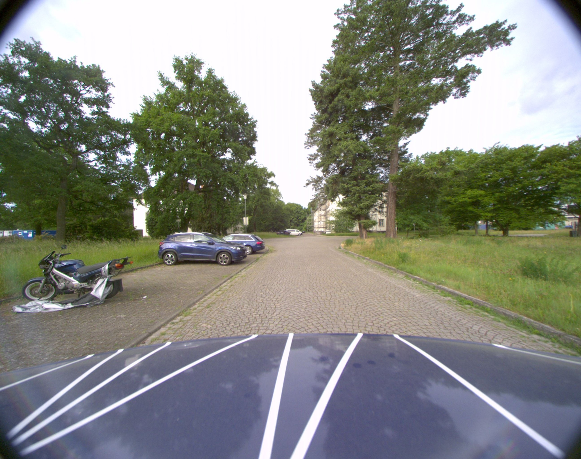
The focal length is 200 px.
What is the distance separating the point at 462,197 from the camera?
24997 millimetres

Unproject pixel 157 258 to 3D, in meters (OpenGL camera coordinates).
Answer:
(-6.39, -1.28, -9.68)

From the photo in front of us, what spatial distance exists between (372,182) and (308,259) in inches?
545

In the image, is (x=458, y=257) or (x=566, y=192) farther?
(x=566, y=192)

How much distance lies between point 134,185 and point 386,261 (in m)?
21.7

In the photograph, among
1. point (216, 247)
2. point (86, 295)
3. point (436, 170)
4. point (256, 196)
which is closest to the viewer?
point (86, 295)

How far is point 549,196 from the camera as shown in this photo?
20.7 metres

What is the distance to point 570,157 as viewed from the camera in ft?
64.0

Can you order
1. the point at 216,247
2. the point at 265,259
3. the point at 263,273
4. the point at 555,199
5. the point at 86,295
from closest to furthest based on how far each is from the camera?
the point at 86,295 < the point at 263,273 < the point at 216,247 < the point at 265,259 < the point at 555,199

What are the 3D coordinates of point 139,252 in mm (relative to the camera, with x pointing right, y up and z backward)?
(-7714, -1061, -10338)

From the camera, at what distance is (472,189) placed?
27679 mm

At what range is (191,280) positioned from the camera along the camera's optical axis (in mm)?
7395

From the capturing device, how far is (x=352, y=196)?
71.8 feet

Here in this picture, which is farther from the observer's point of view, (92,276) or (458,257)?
(458,257)

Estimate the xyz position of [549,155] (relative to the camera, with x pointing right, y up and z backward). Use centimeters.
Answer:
(2600, 762, -2052)

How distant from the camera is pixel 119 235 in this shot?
26649mm

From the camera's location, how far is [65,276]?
457 cm

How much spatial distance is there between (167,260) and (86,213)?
2507 cm

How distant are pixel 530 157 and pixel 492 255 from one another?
897 inches

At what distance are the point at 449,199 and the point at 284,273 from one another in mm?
27752

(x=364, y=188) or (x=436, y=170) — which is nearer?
(x=436, y=170)

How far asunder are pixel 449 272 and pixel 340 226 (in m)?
46.4

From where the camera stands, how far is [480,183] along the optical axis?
24.0 meters
